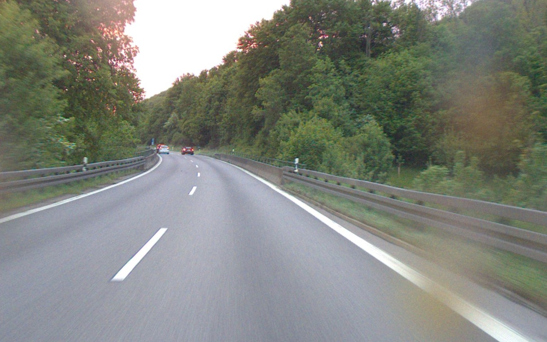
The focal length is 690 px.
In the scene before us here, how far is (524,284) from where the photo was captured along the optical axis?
25.8 ft

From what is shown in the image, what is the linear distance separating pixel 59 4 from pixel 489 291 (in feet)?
150

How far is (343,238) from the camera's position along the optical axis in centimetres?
1331

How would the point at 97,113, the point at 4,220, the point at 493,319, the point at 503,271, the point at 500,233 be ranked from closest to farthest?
the point at 493,319, the point at 503,271, the point at 500,233, the point at 4,220, the point at 97,113

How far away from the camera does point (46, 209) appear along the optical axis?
749 inches

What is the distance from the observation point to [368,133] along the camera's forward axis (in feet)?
239

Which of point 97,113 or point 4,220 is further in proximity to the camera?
point 97,113

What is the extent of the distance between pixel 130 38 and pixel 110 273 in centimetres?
5402

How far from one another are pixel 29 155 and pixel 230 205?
35.6ft

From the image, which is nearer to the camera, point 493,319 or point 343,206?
point 493,319

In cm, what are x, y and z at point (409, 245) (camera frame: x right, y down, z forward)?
(239, 125, 1216)

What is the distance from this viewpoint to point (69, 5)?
1997 inches

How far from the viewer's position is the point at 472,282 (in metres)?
8.87

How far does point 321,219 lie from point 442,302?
10.0m

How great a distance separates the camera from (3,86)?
23743 millimetres

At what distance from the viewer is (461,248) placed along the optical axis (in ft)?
33.3

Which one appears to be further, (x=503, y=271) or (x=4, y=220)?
(x=4, y=220)

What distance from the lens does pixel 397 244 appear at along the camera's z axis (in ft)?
41.4

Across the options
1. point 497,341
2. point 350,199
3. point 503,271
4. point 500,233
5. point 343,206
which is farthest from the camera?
point 350,199

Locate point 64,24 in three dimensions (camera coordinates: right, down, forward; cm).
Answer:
(-1732, -1152, 5617)

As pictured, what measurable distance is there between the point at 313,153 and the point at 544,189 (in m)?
37.5

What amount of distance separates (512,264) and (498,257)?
305 millimetres

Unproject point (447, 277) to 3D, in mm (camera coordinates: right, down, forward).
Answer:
(2292, 1333, 9097)
